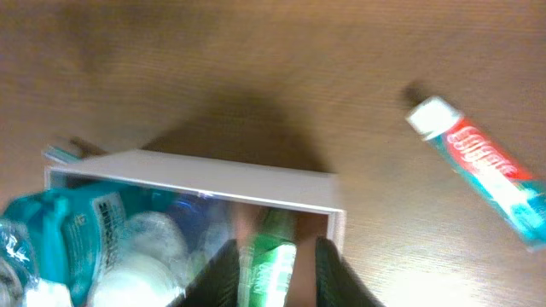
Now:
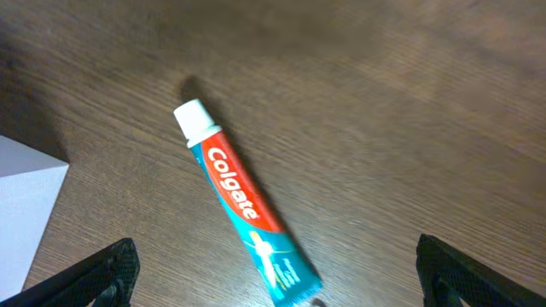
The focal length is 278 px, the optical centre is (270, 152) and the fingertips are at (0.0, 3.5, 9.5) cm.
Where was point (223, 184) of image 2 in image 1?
[467, 157]
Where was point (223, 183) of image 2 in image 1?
[467, 156]
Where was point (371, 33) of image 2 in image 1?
out of view
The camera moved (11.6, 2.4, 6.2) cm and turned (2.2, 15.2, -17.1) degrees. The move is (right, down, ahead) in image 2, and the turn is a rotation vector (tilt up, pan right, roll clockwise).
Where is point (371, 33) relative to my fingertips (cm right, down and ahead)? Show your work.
Match in image 1: out of view, so can't triangulate
Depth by eye ≈ 17.5 cm
Right of the camera = (x - centre x) · depth / focal length = (371 - 270) · 17.5 / 278 = 6.4 cm
Down from the camera = (y - centre y) · depth / focal length = (33 - 152) · 17.5 / 278 = -7.5 cm
From the fingertips = (right, down, depth) - fingertips = (6.4, -7.5, 17.5) - (0.0, 3.5, 9.5) = (6.4, -11.0, 8.0) cm
Would the fingertips close on that exact spot? no
